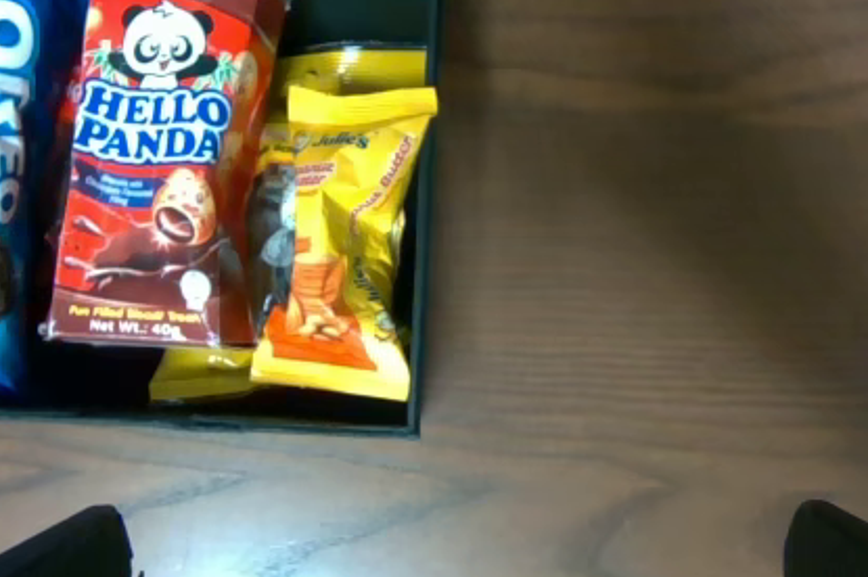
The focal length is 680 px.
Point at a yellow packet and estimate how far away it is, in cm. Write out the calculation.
Position in the image: (331, 350)
Edges: (329, 389), (357, 96)
Size in the image = √((357 − 329)² + (389 − 96)²) = 294 px
Physical size ≈ 10.6 cm
Distance from the camera = focal length × physical size / size in the image = 680 × 10.6 / 294 = 24.5 cm
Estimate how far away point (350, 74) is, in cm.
30.2
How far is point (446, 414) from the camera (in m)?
0.318
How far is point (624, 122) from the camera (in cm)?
33.5
